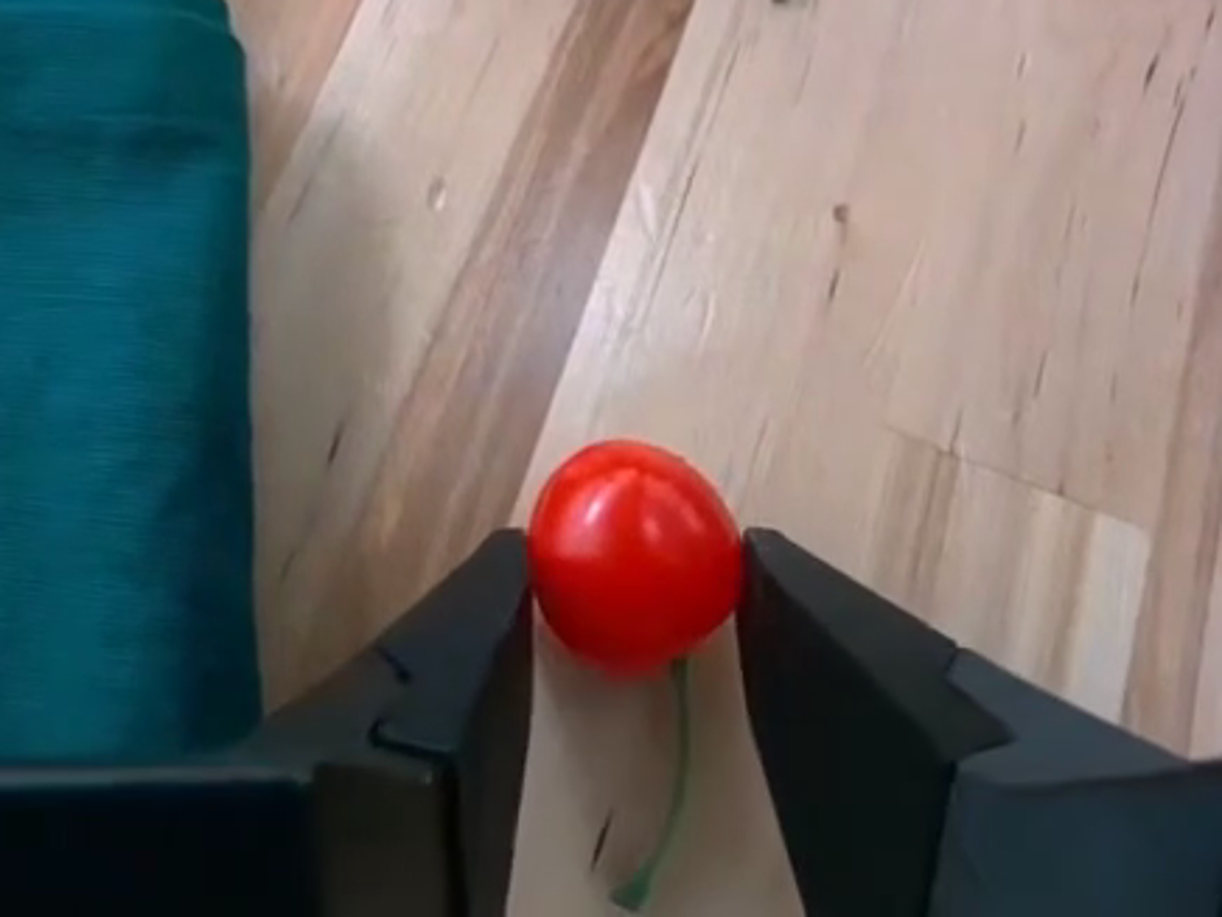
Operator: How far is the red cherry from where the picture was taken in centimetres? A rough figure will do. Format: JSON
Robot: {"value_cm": 10}
